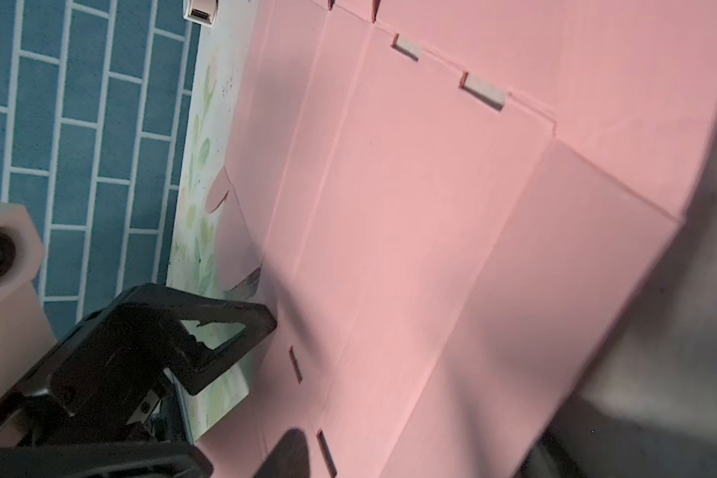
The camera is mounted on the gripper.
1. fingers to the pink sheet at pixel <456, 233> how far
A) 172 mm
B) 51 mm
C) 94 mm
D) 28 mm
B) 51 mm
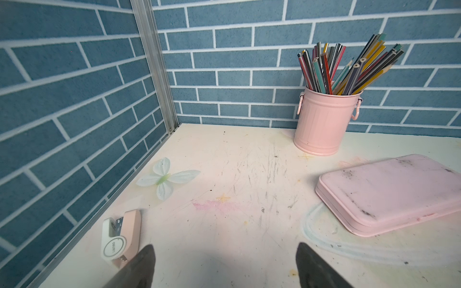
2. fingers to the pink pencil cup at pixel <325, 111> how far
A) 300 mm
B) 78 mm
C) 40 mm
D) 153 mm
A) 300 mm
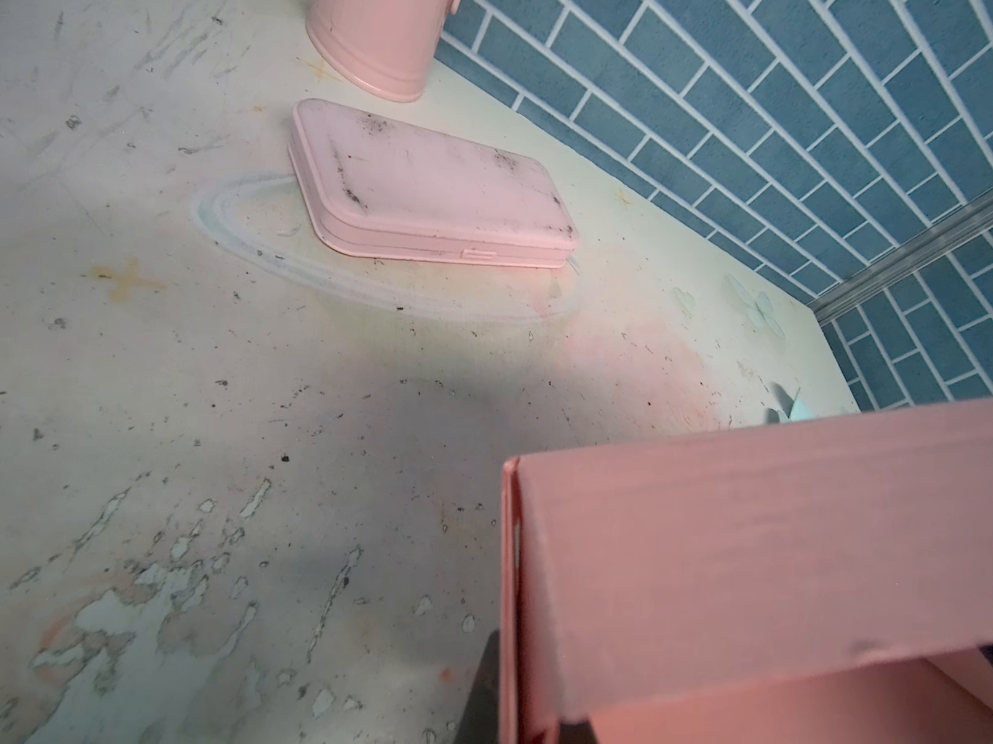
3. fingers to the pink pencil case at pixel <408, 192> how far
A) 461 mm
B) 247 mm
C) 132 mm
B) 247 mm
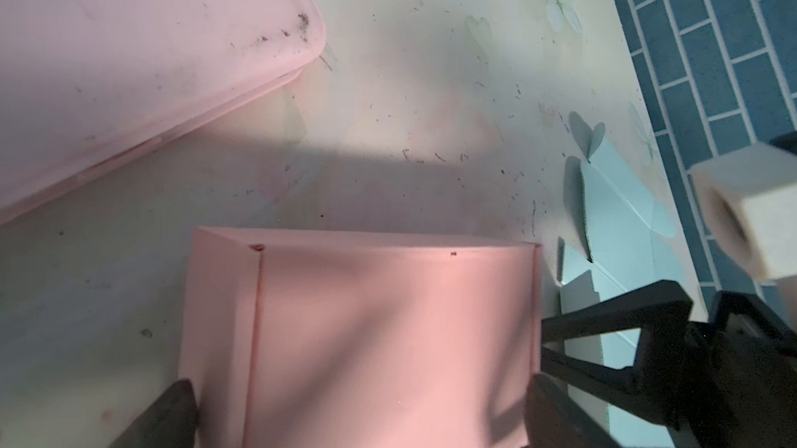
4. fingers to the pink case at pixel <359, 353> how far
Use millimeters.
17 mm
